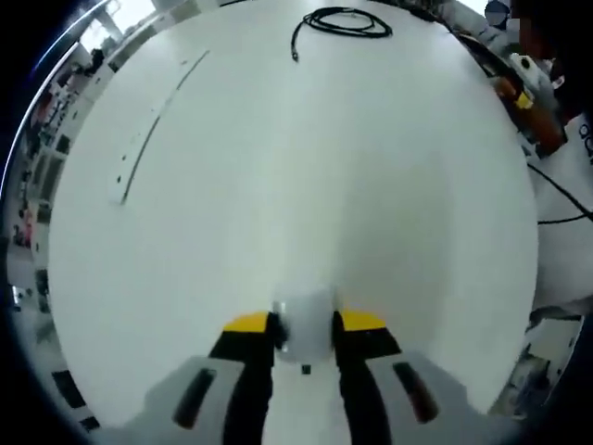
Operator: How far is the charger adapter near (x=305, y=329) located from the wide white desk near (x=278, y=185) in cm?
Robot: About 10.8 cm
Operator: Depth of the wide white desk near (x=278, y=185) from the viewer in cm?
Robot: About 15.4 cm
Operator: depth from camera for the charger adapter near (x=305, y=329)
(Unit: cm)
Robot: About 9.1 cm
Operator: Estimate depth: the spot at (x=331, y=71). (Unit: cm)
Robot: About 17.8 cm
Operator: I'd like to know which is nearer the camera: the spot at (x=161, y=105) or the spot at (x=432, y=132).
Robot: The spot at (x=432, y=132)
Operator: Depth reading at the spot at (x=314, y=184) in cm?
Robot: About 15.2 cm
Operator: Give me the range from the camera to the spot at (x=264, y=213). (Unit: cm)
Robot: About 15.1 cm
